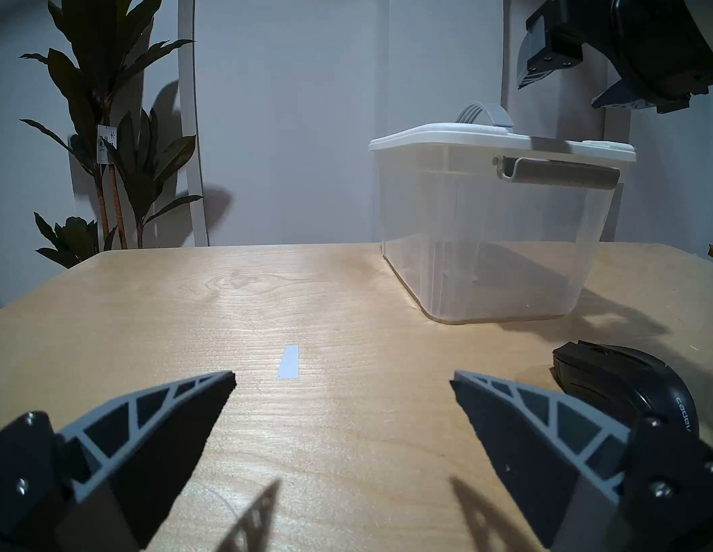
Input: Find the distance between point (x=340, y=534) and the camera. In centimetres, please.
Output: 12.4 cm
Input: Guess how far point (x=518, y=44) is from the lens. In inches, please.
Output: 56.7 in
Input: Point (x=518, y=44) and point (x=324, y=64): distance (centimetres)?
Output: 95.8 cm
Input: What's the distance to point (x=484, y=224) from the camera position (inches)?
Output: 10.6 in
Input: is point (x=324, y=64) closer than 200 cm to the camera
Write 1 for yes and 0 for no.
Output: 1
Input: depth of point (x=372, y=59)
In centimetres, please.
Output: 135.4 cm
